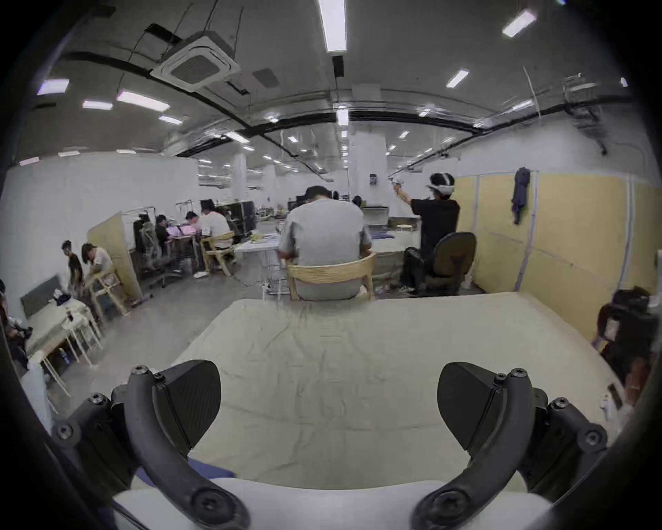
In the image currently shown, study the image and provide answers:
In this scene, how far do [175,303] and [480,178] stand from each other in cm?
417.2

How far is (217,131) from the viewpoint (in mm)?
5179

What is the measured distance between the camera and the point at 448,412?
7.3cm

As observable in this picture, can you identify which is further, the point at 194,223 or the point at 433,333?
the point at 194,223

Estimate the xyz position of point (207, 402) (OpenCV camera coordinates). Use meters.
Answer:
(-0.066, 0.072, 0.074)

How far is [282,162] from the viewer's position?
7110 mm

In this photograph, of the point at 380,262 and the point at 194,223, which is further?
the point at 194,223

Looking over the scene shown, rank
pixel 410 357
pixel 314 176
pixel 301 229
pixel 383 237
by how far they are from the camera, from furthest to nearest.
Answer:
pixel 314 176 > pixel 383 237 > pixel 301 229 > pixel 410 357

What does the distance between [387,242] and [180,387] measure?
2366 mm

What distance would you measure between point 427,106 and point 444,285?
6.987 meters

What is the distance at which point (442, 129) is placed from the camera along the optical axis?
19.166 feet

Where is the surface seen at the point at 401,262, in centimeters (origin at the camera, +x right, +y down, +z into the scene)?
(73.3, -3.7, 198.0)

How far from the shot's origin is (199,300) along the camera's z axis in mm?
2122

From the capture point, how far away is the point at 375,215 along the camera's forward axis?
608.0cm

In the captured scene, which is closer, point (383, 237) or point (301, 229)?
point (301, 229)

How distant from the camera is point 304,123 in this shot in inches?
198.21

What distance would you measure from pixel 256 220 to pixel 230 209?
1.322 metres

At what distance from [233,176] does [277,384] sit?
335.89 inches

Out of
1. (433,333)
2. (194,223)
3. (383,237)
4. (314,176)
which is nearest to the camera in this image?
(433,333)

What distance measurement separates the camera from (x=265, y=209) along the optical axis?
7645 millimetres

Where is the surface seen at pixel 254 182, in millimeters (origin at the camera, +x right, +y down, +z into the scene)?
(-3166, -3466, 7281)

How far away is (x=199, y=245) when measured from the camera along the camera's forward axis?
2.881 meters

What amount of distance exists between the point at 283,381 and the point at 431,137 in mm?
9211
